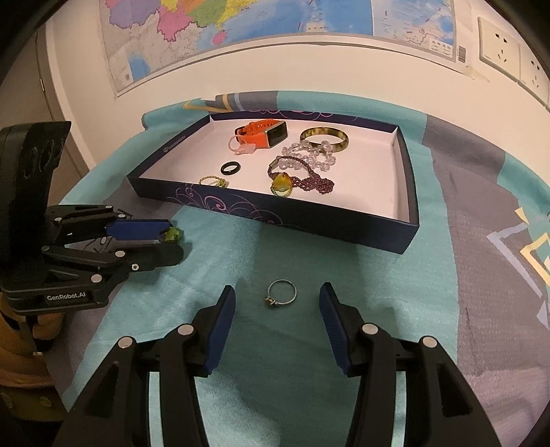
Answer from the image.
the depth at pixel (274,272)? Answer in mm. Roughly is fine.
140 mm.

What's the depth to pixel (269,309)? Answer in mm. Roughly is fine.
123 mm.

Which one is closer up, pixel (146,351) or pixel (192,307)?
Pixel (146,351).

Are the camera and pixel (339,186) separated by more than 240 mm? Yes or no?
No.

